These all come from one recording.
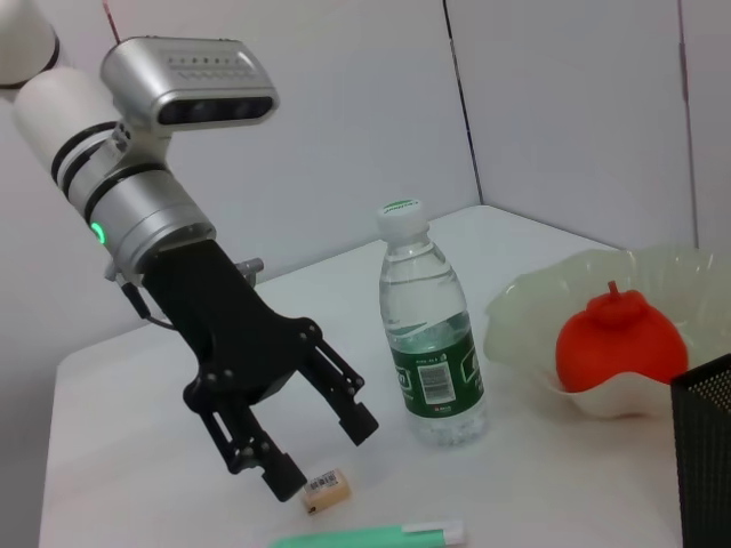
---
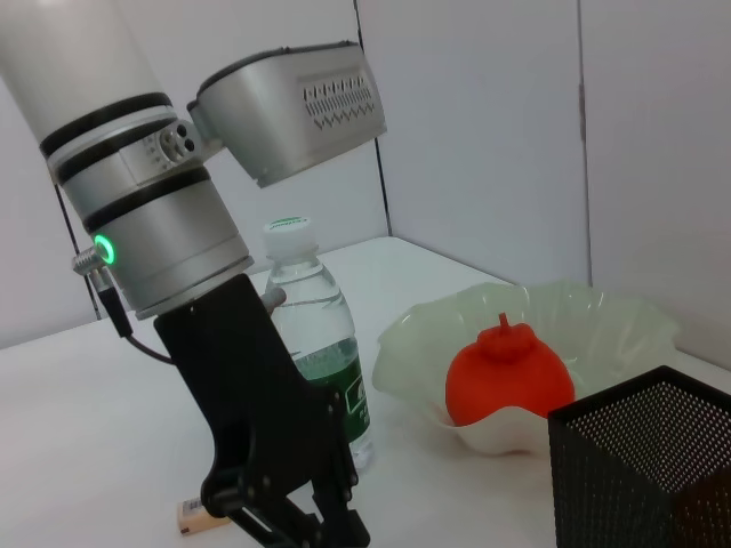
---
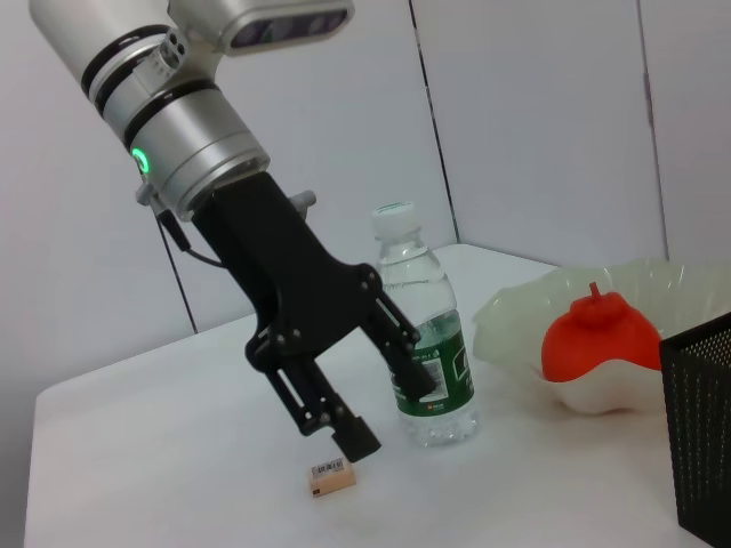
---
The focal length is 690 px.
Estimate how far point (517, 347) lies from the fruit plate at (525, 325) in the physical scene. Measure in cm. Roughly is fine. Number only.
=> 3
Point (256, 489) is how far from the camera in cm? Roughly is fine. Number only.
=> 52
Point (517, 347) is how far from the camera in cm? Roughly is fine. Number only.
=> 58
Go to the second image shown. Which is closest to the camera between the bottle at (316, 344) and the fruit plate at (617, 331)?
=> bottle
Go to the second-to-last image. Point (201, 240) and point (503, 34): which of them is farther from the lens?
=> point (503, 34)
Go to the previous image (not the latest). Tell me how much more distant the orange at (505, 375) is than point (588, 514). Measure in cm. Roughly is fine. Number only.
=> 16
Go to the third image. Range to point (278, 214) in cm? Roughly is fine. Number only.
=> 35
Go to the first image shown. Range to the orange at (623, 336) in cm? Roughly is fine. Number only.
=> 48
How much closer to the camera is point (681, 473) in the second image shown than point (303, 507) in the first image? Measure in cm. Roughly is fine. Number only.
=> 14
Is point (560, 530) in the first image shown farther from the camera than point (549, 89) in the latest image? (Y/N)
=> N.
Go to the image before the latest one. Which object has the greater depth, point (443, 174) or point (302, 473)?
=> point (443, 174)
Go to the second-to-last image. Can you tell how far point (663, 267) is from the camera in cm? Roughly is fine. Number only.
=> 55
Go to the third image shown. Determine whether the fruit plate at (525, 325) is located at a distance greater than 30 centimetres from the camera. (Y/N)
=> Y.
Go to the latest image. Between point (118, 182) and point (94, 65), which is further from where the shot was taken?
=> point (118, 182)
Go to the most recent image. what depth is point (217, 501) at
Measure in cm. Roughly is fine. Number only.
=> 51
